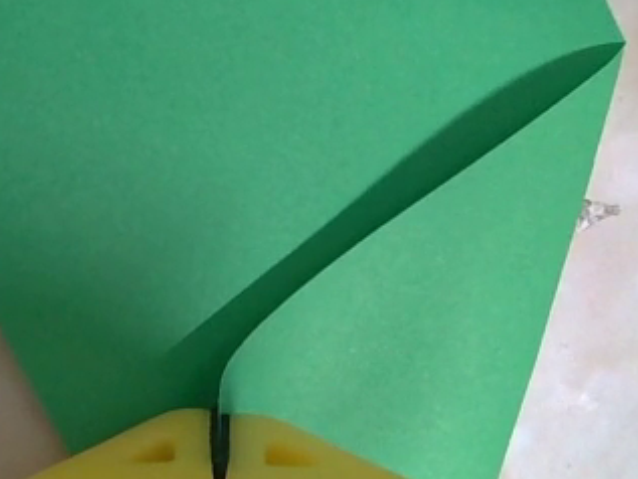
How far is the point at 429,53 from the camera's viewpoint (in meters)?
0.106

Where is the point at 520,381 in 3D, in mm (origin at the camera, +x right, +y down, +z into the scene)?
(30, 21, 127)

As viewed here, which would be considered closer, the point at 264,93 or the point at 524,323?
the point at 264,93

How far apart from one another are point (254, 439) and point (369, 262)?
0.097 ft

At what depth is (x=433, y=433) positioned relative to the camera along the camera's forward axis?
11.6cm

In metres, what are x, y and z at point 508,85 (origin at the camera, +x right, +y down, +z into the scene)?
(0.027, -0.022, 0.115)

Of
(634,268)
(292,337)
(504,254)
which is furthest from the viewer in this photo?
(634,268)

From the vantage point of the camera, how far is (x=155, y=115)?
85 mm

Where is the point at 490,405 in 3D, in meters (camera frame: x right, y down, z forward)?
(0.025, 0.024, 0.123)

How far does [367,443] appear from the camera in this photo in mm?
109

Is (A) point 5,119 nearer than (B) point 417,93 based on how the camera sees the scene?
Yes

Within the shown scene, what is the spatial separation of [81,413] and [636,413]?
0.103m

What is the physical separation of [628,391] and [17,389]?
0.351 ft

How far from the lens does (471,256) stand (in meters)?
0.115

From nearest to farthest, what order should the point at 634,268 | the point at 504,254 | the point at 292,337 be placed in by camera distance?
1. the point at 292,337
2. the point at 504,254
3. the point at 634,268

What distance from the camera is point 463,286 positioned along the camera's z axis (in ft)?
0.378

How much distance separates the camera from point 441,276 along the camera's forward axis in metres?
0.112

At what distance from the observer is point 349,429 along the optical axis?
0.107 meters

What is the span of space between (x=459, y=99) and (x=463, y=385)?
0.133 ft

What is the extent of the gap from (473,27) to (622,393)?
0.073m

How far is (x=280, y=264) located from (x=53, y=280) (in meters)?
0.029

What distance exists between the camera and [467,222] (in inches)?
4.49
